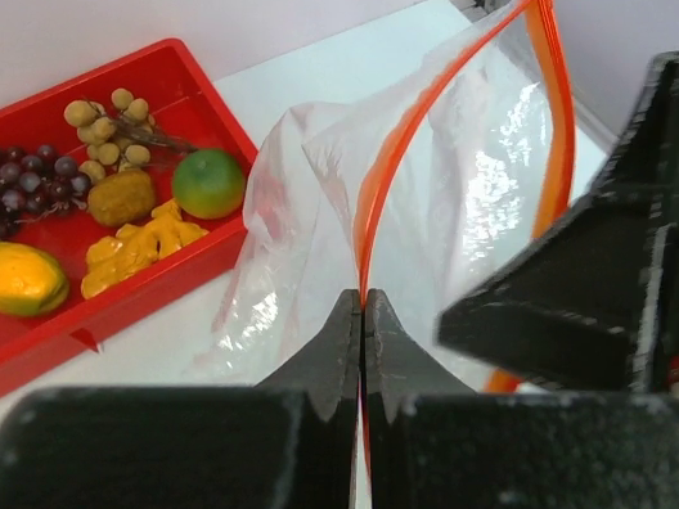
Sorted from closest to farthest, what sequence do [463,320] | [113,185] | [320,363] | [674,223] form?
1. [320,363]
2. [674,223]
3. [463,320]
4. [113,185]

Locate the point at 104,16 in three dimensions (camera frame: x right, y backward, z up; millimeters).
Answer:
(-250, -541, 255)

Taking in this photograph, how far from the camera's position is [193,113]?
24.10 inches

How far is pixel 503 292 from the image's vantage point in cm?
16.1

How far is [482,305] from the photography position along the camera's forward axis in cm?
16.6

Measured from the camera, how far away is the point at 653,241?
0.124m

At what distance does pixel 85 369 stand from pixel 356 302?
0.427 meters

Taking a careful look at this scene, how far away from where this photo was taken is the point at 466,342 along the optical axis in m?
0.169

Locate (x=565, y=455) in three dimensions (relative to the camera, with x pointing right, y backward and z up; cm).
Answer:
(1.5, -3.2, -1.3)

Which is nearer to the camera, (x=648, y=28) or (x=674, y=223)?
(x=674, y=223)

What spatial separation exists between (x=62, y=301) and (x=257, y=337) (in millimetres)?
196

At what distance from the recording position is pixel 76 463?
1.32 inches

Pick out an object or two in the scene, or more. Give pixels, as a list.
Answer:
- zip-top bag (468, 187)

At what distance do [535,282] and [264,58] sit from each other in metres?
0.592

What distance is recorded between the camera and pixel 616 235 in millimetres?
137

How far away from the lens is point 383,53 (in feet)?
2.095

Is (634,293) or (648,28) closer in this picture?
(634,293)

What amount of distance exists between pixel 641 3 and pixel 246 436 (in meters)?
0.622
